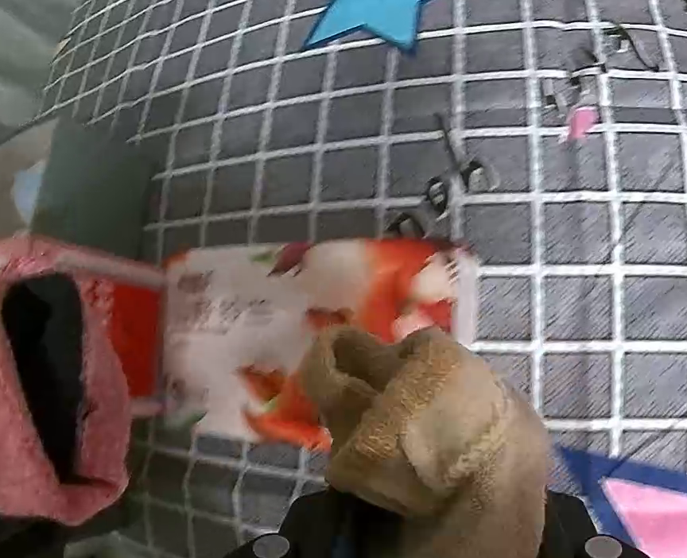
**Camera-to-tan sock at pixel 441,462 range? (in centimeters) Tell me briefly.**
Maybe 8.2 centimetres.

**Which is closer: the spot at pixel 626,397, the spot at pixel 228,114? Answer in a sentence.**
The spot at pixel 626,397 is closer to the camera.

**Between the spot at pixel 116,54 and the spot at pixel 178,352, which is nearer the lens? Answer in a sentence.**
The spot at pixel 178,352 is closer to the camera.

